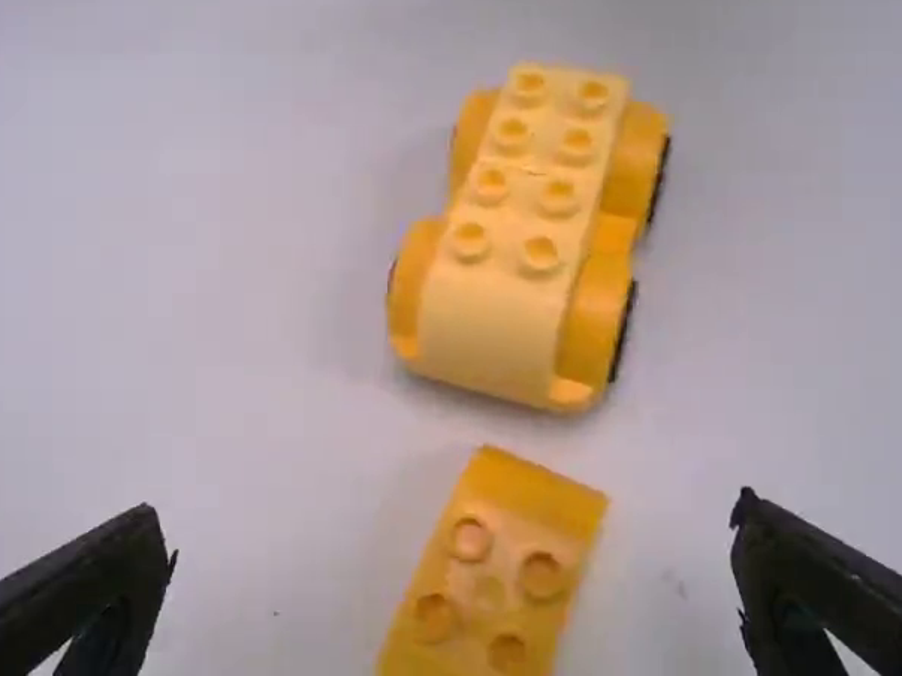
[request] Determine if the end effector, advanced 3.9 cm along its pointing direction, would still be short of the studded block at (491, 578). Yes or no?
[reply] no
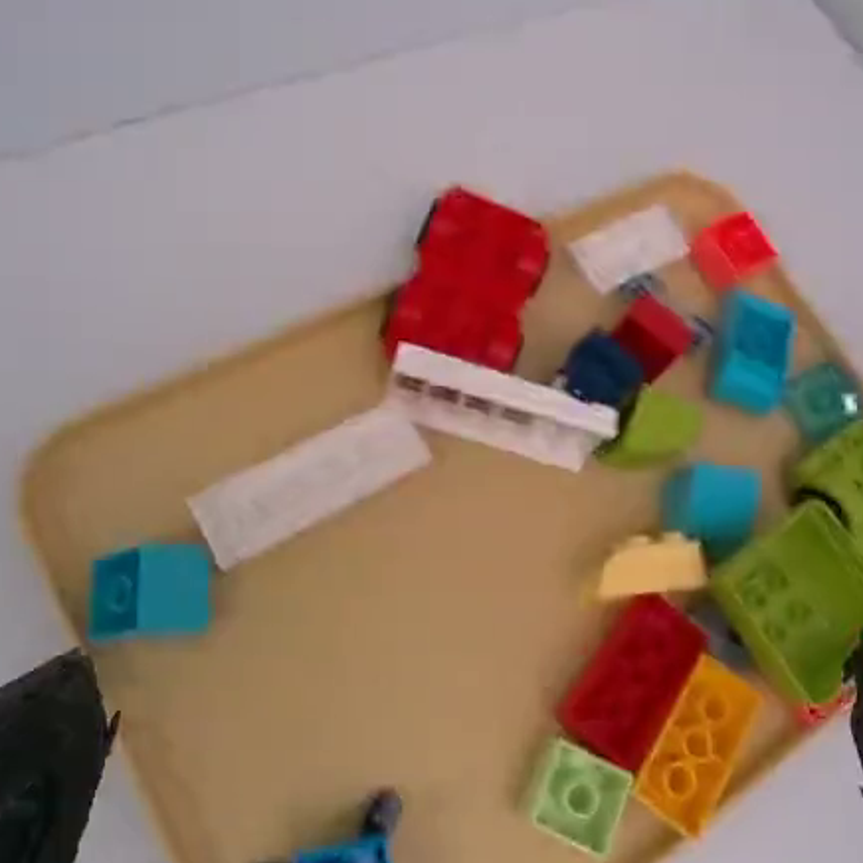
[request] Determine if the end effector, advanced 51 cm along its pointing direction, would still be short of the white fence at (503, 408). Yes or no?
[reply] no
